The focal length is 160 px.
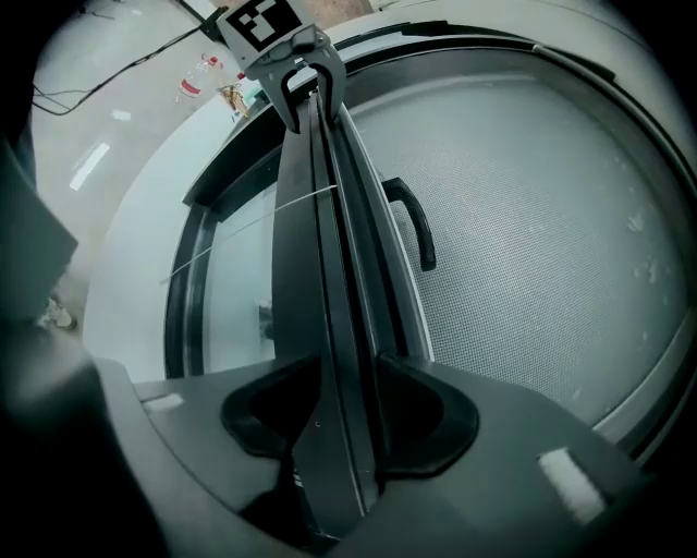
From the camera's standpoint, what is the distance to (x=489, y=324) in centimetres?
13.7

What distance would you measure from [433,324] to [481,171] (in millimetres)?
233

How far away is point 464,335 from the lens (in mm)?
145

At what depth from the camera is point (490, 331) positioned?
0.135 meters

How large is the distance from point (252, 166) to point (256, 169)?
25mm

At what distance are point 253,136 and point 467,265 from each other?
758 millimetres

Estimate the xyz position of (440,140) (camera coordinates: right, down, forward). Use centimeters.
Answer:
(16.9, -23.9, 22.3)

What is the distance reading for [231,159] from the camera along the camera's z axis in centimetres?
51.6

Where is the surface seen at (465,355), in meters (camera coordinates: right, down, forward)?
(0.129, 0.089, 0.143)

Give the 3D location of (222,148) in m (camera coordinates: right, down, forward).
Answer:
(-0.496, -0.500, 0.470)

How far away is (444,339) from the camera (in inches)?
5.89

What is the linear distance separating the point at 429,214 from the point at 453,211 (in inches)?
1.26

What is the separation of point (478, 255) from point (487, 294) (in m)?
0.046

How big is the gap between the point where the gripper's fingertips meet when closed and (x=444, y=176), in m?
0.267

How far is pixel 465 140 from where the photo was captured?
0.667 ft

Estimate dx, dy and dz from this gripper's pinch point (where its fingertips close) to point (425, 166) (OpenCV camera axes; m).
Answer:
(0.132, -0.222, 0.112)

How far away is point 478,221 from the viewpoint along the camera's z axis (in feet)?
0.552

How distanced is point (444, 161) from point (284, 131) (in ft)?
1.871

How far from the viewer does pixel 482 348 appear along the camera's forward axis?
134mm

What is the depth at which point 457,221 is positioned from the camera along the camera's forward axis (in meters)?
0.179
